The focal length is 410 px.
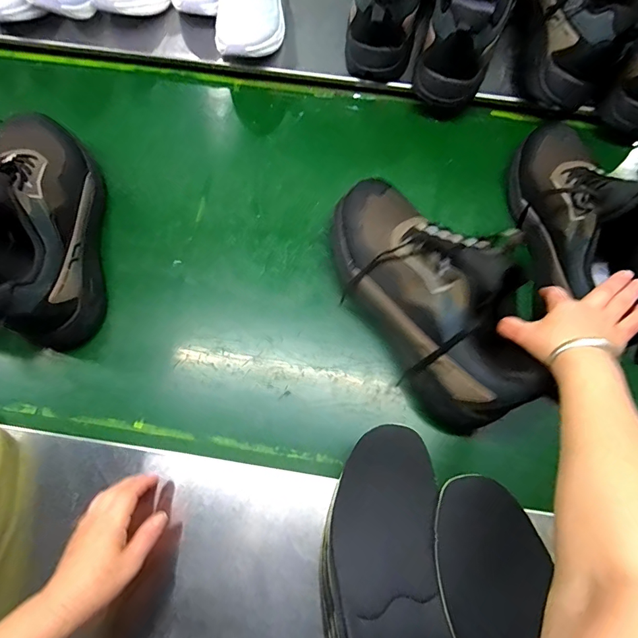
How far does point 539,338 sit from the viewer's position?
0.392m

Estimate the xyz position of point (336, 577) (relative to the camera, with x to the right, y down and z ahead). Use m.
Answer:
(0.016, 0.238, 0.380)

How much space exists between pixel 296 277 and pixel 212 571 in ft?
1.180

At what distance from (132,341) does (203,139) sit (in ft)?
1.069

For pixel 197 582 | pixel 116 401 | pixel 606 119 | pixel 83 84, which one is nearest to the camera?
pixel 197 582

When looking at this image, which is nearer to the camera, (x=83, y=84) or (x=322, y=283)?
(x=322, y=283)

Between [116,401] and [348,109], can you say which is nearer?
[116,401]

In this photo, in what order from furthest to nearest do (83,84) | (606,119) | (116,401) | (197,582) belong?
(83,84), (606,119), (116,401), (197,582)

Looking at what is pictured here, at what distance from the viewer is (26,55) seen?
0.681 meters

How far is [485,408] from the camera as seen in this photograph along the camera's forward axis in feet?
1.413

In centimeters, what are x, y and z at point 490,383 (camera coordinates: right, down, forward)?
(16.8, 6.3, 40.2)

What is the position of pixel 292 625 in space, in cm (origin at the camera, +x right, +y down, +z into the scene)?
(-2.7, 31.5, 42.4)

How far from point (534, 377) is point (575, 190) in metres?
0.225

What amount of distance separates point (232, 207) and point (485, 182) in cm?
37.2

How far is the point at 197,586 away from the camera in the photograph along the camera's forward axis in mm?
431

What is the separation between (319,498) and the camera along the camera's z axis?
45.9cm

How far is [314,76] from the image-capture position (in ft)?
2.125

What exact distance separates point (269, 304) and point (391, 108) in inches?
14.51

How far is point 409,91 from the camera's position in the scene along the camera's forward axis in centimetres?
63.3

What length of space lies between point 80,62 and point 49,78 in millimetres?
65

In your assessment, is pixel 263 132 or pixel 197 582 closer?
pixel 197 582

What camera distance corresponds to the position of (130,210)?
59.6 cm

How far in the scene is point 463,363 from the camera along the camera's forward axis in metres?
0.420
